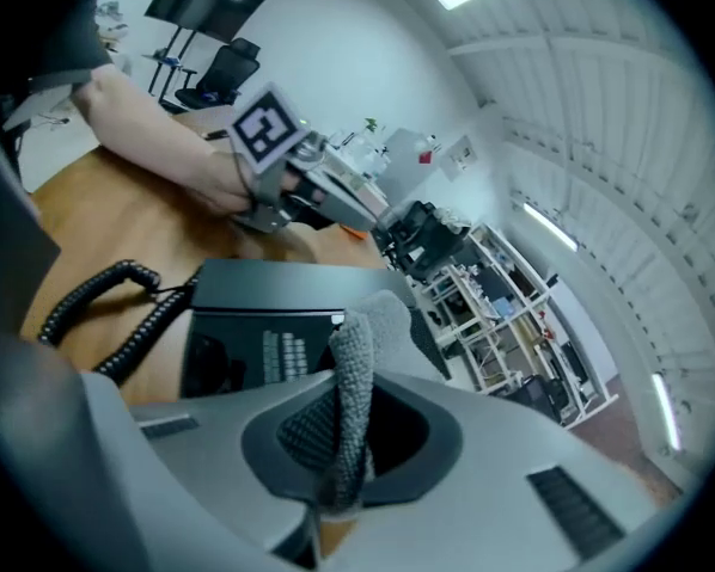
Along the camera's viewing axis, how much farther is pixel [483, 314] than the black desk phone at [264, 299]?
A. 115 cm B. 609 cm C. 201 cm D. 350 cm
C.
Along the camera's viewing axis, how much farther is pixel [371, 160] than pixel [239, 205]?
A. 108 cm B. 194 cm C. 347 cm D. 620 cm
A.
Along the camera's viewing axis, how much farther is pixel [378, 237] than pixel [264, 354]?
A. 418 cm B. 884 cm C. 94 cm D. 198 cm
D.
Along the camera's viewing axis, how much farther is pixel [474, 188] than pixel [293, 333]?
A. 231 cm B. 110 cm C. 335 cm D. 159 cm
A.
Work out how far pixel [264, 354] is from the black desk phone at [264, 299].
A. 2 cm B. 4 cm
B.
